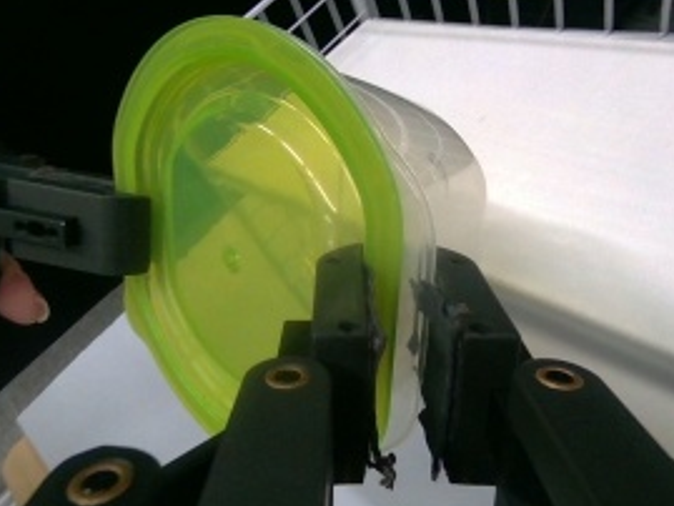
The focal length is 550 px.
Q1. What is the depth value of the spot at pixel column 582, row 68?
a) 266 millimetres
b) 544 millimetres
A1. a

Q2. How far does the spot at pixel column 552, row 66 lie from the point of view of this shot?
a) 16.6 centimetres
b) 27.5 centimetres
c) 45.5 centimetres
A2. b

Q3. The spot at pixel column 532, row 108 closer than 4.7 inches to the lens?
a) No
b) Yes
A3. a

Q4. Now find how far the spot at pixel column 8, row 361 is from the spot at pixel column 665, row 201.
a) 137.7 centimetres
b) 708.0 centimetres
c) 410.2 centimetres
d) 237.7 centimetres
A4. a

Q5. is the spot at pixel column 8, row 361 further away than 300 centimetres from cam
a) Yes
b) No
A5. b

